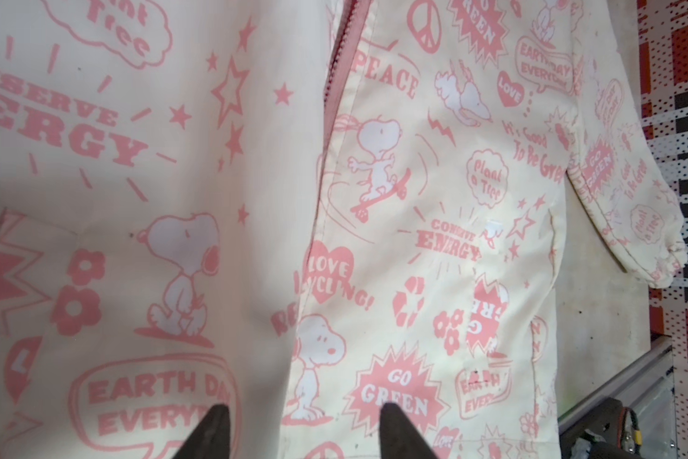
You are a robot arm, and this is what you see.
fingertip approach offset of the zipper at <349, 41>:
13.6 centimeters
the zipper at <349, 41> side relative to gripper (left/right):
right
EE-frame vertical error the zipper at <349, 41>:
up 10.3 centimeters
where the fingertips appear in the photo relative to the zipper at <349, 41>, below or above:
below
